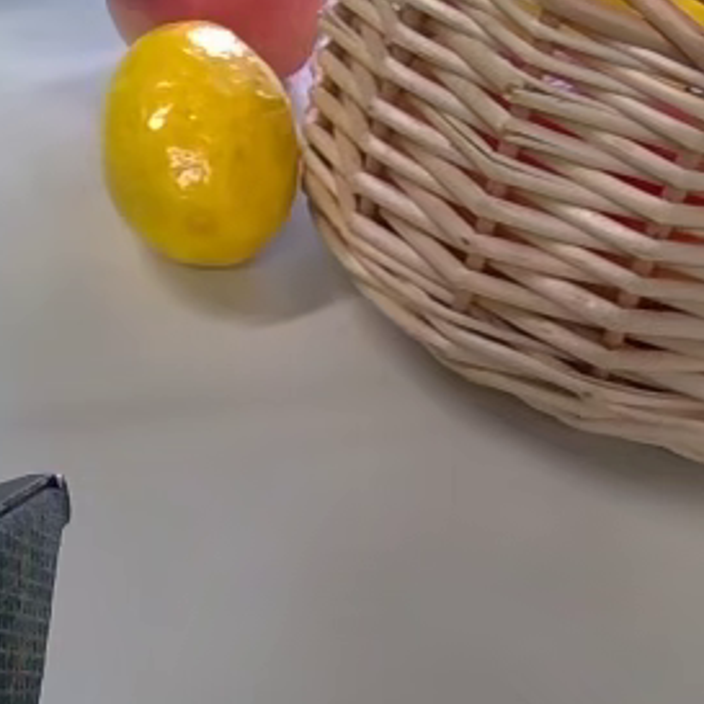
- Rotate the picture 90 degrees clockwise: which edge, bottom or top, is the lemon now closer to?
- top
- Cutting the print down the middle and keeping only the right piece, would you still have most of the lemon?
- no
